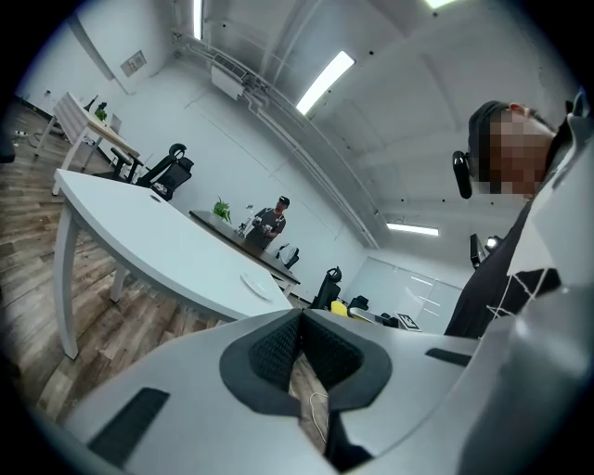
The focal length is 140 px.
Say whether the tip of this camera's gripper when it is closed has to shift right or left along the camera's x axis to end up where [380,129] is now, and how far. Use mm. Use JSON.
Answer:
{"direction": "right", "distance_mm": 1629}

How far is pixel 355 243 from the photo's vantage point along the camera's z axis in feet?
14.90

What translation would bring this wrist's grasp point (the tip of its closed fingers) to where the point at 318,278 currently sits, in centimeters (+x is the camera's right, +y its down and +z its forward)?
(56.8, 111.8, 393.5)

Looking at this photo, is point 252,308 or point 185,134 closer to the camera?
point 252,308

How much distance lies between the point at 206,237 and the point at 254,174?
2777 millimetres

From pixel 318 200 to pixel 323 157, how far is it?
3.855 feet

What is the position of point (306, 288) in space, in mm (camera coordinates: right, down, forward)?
(214, 1438, 3917)

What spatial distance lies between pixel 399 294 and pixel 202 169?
17.957ft

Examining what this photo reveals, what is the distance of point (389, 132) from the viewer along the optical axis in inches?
83.05

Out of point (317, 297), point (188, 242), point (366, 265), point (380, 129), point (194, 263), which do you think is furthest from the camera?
point (366, 265)

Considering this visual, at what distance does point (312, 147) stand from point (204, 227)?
3.31m

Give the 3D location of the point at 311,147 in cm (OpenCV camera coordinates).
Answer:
(30.4, -231.2, 317.2)

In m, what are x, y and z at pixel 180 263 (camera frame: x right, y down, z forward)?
(-0.325, 0.068, 0.314)

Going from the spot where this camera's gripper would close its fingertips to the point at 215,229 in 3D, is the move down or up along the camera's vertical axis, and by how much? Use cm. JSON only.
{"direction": "up", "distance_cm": 13.1}

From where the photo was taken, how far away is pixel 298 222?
3568 millimetres

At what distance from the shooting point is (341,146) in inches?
122.80

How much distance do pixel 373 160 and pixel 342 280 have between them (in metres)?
3.63

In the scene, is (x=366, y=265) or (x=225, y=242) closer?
(x=225, y=242)

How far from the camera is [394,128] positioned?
77.40 inches

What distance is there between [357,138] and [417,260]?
3.45 meters

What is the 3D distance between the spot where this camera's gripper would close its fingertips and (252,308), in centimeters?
36.2

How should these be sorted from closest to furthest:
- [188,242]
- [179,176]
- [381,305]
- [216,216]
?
[188,242]
[216,216]
[179,176]
[381,305]

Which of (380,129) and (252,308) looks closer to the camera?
(252,308)

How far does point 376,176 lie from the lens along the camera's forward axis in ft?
10.76

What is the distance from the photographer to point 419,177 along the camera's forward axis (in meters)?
2.42

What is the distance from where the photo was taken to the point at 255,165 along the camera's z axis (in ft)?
9.60

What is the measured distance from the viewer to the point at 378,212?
3.12m
